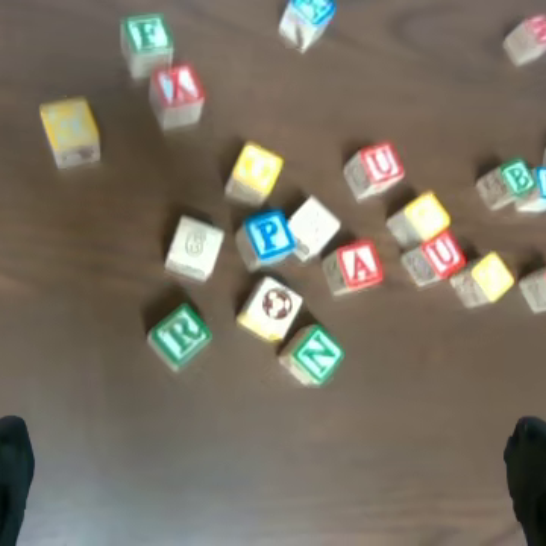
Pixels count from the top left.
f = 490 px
- An instruction says 'move ___ from the block at <67, 114> to reach the yellow-faced cube at <258, 164>' in the camera's view. Which word would make it wrong, right or left?
- Left
- To reach the block at <67, 114> starting at the yellow-faced cube at <258, 164>, which would be the wrong way to move in the image, right or left?
- Right
